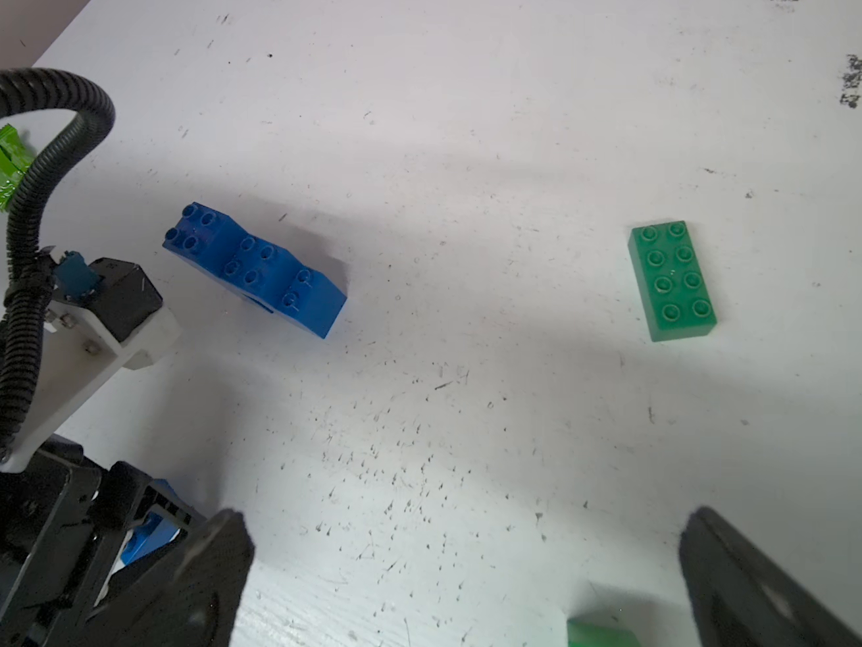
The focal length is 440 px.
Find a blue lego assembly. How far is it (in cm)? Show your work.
Position in the image: (251, 265)
Edge pixels: (240, 294), (269, 243)
Size in pixels = √((269 - 240)² + (294 - 243)²) = 59 px
True size ≈ 3.3 cm
Depth = focal length · true size / size in pixels = 440 · 3.3 / 59 = 24.6 cm
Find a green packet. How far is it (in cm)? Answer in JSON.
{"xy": [1, 161], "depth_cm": 43.0}
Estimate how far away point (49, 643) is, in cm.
17.2
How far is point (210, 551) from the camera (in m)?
0.082
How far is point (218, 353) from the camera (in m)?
0.316
